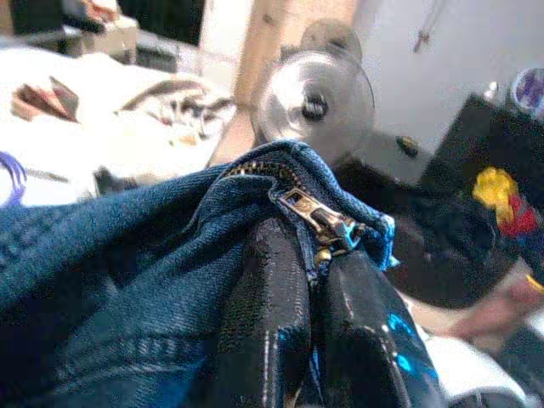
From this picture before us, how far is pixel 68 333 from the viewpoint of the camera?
3.79 inches

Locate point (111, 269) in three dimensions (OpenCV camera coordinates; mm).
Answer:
(-48, 19, 102)

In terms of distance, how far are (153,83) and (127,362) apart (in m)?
0.934

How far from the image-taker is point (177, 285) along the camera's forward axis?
91 millimetres

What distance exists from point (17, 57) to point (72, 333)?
106.0cm

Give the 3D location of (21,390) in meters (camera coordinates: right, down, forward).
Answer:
(-0.069, 0.051, 0.095)

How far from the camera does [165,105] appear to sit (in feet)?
2.952

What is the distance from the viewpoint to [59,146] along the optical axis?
607mm

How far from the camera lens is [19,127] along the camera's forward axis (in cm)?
60.6

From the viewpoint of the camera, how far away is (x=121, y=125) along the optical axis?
0.710 m

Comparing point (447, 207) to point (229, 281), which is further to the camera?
point (447, 207)

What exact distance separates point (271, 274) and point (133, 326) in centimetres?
4.2

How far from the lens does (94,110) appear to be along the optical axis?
68.0 cm

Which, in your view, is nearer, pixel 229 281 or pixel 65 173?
pixel 229 281

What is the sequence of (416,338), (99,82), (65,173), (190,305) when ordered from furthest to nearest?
(99,82) → (65,173) → (190,305) → (416,338)

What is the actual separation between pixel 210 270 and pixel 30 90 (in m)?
0.729

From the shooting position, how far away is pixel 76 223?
98mm

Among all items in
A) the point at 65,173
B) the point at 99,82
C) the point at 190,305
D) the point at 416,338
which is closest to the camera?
the point at 416,338

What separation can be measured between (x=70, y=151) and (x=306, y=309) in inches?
26.45

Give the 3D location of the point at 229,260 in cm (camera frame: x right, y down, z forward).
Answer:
(-1.2, 1.5, 9.7)

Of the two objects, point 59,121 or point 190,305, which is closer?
point 190,305

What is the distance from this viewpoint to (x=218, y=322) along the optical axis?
3.33 inches

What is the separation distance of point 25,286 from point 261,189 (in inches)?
2.65
